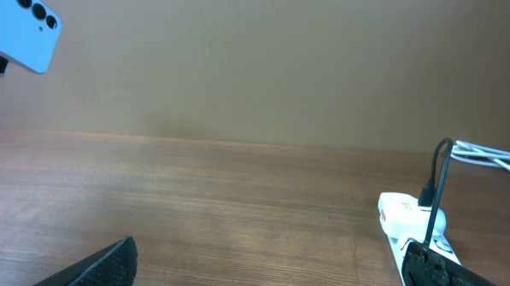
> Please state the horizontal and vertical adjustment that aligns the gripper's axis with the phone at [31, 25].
23.7 centimeters to the left, 7.3 centimeters up.
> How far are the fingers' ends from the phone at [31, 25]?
33.4 centimeters.
